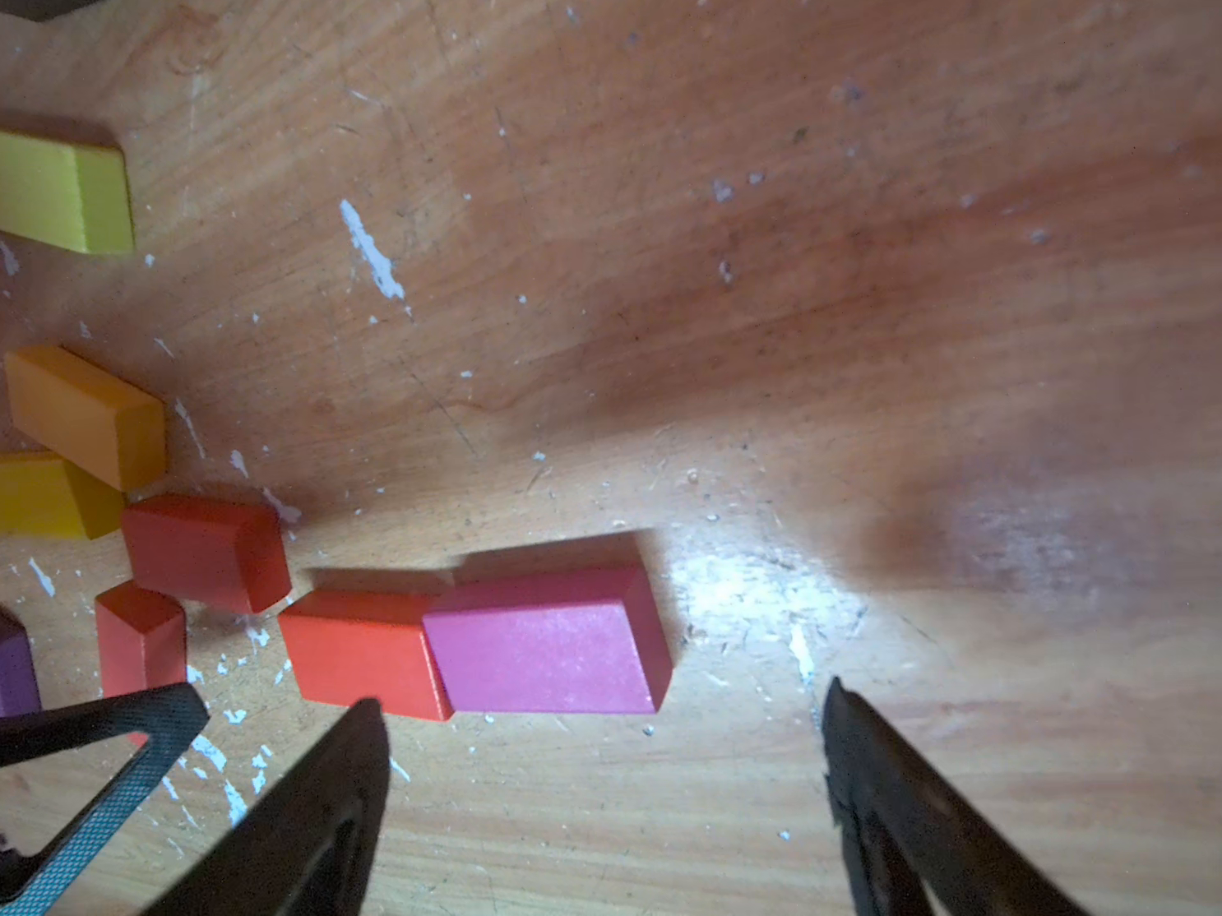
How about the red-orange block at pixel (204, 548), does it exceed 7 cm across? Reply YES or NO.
NO
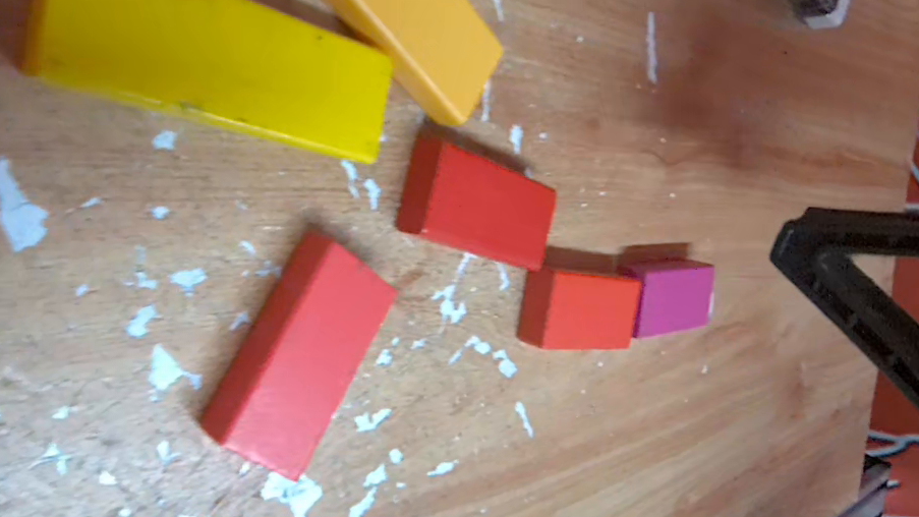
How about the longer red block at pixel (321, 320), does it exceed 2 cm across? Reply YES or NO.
YES
